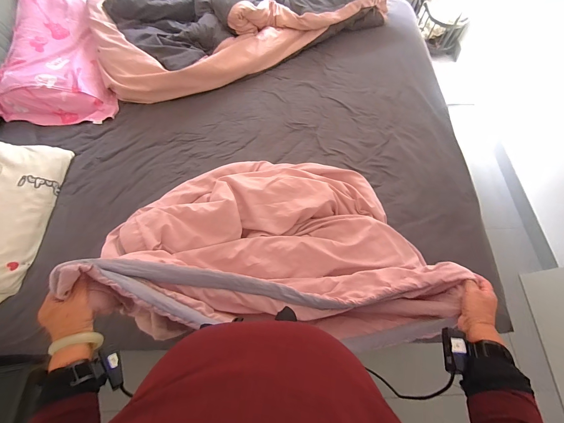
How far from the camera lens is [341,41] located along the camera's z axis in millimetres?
1388

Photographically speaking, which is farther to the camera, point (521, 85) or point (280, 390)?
point (521, 85)

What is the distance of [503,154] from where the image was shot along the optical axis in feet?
5.857

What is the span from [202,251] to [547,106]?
216.1cm

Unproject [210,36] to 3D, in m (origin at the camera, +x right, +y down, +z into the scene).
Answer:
(-0.319, -0.777, 1.175)

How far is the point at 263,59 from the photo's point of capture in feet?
4.108

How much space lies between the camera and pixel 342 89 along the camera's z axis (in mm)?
1260

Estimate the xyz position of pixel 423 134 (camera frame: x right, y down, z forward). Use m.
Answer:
(0.589, -0.321, 1.105)

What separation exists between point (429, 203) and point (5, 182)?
5.005 ft

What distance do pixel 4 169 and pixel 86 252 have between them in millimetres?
428

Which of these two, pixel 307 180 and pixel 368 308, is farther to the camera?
pixel 307 180

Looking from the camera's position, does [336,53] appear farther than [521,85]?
No

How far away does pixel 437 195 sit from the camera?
100.9cm

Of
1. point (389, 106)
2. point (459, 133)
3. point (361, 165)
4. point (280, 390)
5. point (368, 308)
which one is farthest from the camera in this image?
point (459, 133)

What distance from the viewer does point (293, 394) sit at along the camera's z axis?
0.780 ft

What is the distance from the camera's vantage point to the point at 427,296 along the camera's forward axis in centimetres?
61.3

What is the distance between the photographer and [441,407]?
0.455 meters

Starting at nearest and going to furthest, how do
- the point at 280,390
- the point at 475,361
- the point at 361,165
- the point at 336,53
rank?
the point at 280,390
the point at 475,361
the point at 361,165
the point at 336,53

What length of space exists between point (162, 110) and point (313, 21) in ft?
2.686

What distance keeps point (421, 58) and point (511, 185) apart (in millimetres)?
1071

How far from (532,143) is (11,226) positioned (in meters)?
2.598

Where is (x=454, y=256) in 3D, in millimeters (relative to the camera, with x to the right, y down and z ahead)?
(603, 157, 925)

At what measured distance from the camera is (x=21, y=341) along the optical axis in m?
0.880
